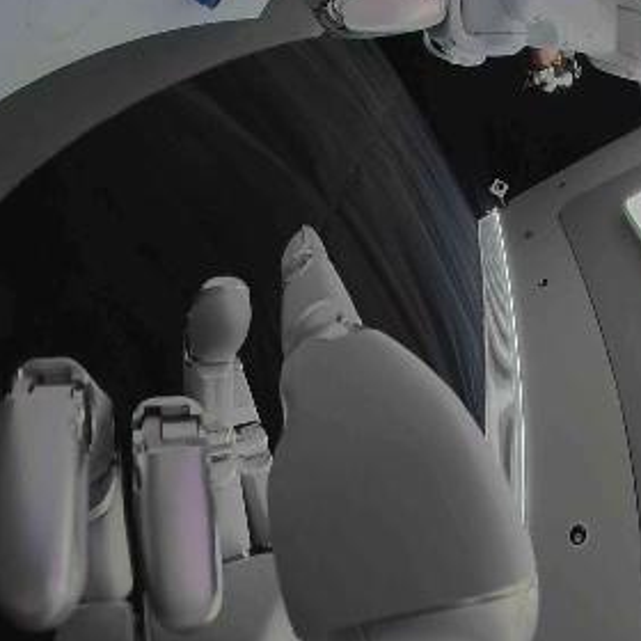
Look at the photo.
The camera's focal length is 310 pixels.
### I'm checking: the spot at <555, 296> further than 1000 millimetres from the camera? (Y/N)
Y

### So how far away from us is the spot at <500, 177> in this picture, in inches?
108.7 inches

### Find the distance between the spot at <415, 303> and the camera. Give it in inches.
53.8 inches

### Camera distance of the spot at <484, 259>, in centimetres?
275.8 centimetres

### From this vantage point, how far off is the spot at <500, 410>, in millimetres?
1826 millimetres

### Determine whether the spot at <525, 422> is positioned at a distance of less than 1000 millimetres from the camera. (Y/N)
N

